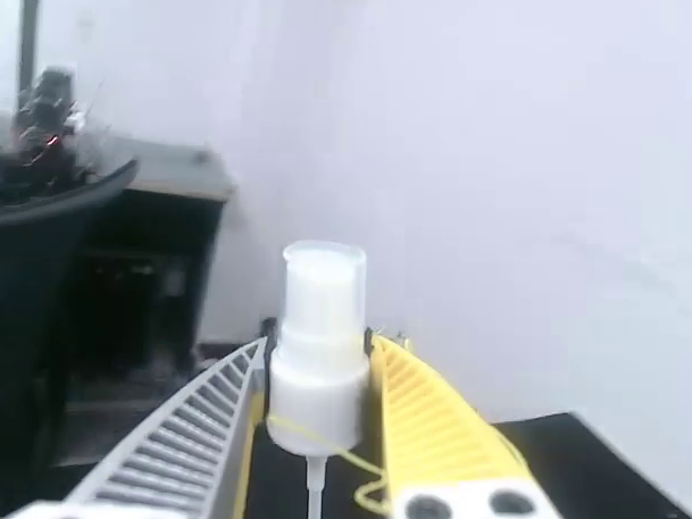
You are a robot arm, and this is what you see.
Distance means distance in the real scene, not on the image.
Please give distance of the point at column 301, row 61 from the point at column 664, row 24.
Roughly 123.1 centimetres.

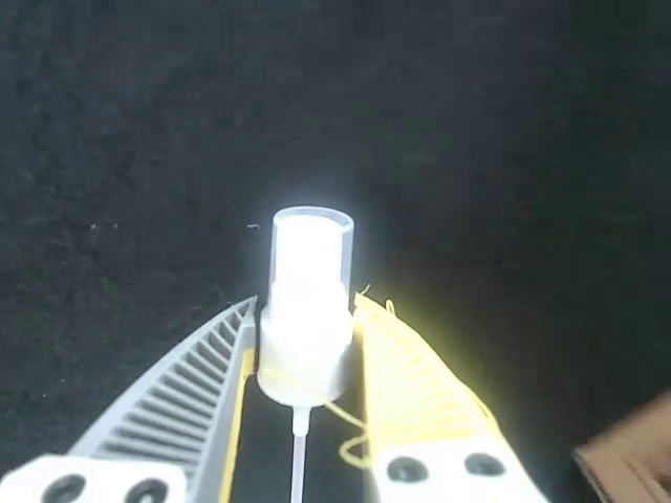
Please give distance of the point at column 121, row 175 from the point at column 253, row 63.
Roughly 4.8 centimetres.

